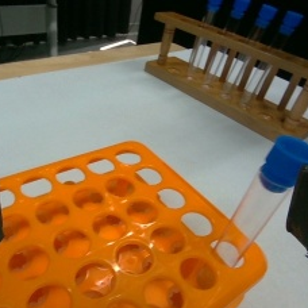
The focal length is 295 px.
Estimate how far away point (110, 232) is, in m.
0.16
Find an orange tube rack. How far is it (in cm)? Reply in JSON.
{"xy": [112, 237], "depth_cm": 15.5}
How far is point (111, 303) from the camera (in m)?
0.13
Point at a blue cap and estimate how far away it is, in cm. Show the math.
Position in the image: (291, 159)
Opposite edges: (269, 178), (303, 142)
Apparent size = sqrt((303 - 269)^2 + (178 - 142)^2) = 50 px
True size ≈ 1.9 cm
Depth = focal length * true size / apparent size = 295 * 1.9 / 50 = 11.2 cm
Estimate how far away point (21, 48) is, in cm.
211.1
